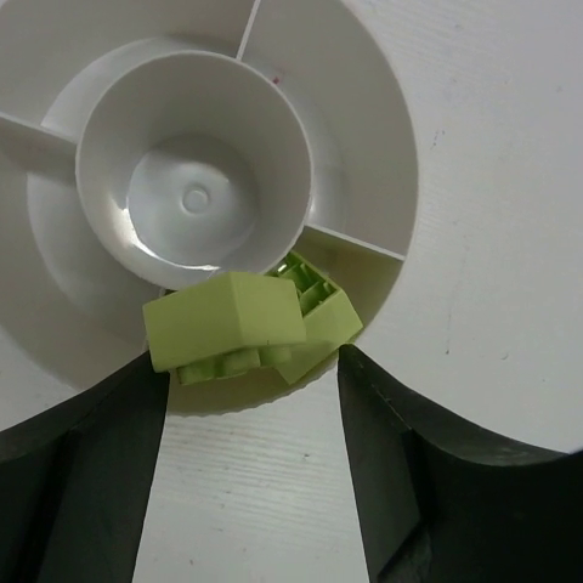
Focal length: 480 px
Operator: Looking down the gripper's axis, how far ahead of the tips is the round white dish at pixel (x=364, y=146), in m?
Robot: 0.077 m
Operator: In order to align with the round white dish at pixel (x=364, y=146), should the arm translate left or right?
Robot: right
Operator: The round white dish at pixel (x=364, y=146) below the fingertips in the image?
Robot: no
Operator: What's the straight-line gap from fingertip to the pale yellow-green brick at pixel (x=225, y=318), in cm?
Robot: 3.3 cm
